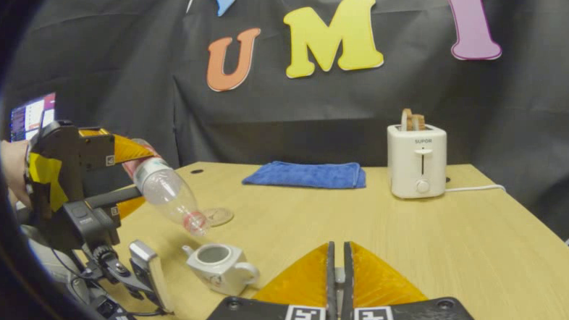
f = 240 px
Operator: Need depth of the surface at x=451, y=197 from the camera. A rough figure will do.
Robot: Around 401 mm.
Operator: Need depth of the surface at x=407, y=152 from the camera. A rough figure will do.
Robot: Around 419 mm.
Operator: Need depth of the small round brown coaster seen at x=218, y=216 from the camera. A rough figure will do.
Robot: Around 484 mm.
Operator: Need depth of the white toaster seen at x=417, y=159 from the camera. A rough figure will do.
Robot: Around 410 mm.
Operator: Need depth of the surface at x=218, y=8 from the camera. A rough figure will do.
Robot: Around 1003 mm.
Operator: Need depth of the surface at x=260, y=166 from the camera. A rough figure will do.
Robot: Around 814 mm.
